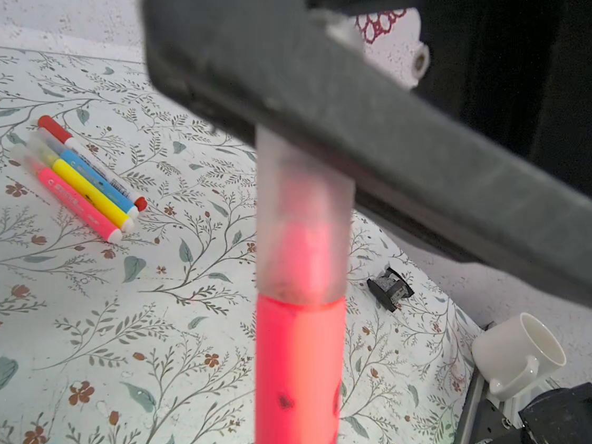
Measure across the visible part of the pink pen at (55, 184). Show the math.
True size ≈ 13.8 cm
Opposite edges: (12, 147), (120, 239)
Size in the image = √((120 − 12)² + (239 − 147)²) = 142 px
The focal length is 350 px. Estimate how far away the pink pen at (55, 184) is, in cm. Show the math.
Distance from the camera = focal length × true size ÷ size in the image = 350 × 13.8 ÷ 142 = 34.0 cm
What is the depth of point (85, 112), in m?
0.450
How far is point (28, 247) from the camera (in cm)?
30.6
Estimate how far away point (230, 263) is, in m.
0.414
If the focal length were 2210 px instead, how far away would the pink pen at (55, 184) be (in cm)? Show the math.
Distance from the camera = focal length × true size ÷ size in the image = 2210 × 13.8 ÷ 142 = 214.8 cm
